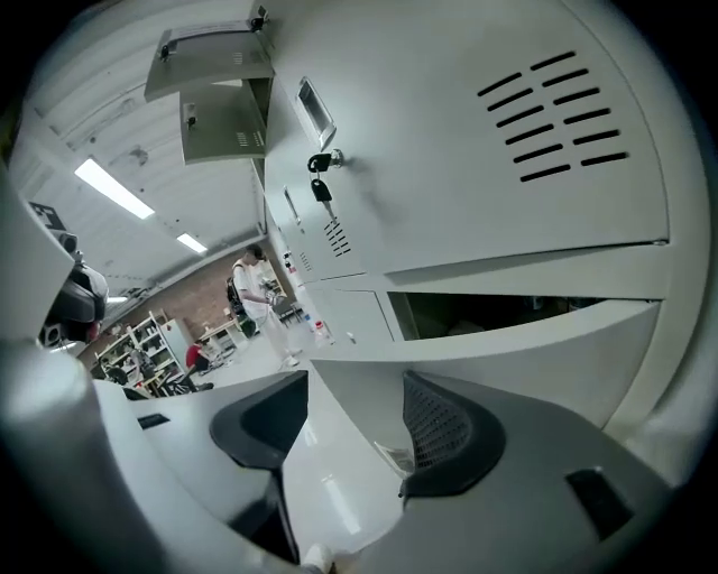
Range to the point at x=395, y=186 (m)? 0.134
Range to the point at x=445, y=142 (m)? 0.084
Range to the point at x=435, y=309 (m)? 0.305
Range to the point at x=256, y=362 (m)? 2.565
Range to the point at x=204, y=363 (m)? 2.775
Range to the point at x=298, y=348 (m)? 2.570
